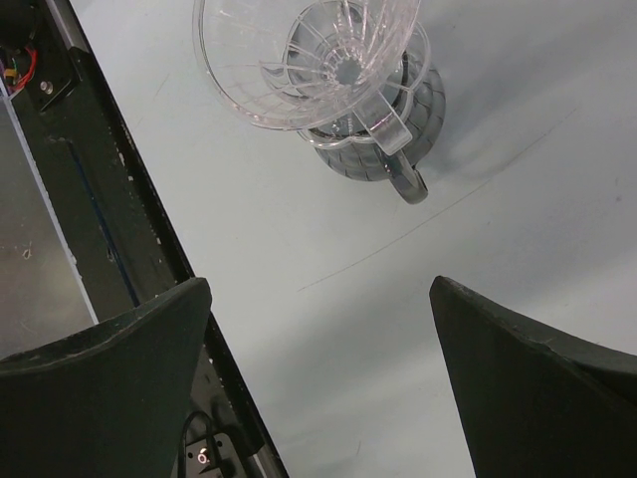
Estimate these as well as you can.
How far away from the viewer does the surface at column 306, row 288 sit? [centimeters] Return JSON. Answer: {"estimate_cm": 35.5}
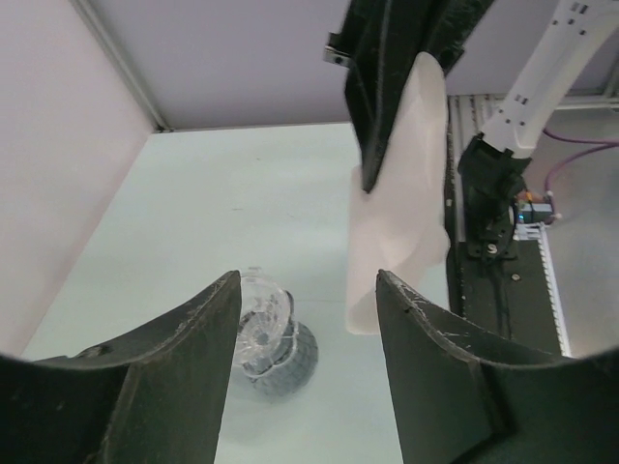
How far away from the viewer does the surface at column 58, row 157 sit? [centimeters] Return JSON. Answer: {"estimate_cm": 72.0}
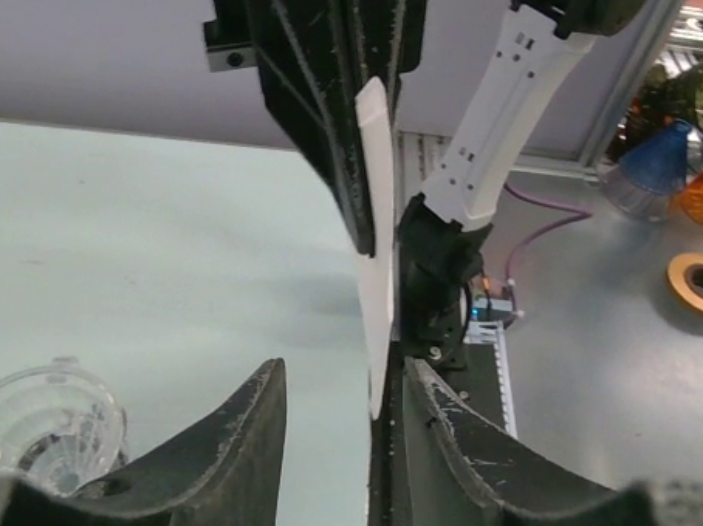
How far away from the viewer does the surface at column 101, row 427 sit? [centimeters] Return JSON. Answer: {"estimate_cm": 40.9}
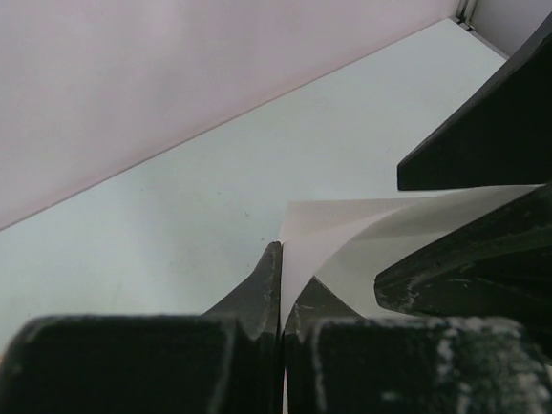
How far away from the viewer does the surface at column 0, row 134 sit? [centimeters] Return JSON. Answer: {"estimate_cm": 53.0}
